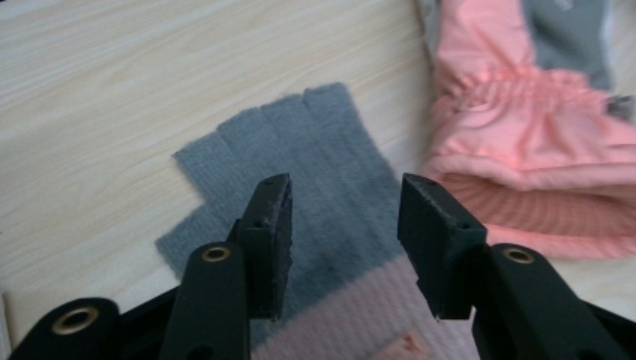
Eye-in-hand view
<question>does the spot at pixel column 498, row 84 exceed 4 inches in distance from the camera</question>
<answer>yes</answer>
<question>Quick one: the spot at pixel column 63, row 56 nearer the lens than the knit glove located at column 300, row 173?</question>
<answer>no</answer>
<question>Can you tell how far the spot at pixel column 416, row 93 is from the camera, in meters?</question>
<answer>0.19 meters</answer>
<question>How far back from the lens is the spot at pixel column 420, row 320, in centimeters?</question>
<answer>13 centimeters</answer>
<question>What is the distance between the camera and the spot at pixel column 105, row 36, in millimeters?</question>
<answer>205 millimeters</answer>
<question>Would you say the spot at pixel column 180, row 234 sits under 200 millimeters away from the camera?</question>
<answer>yes</answer>
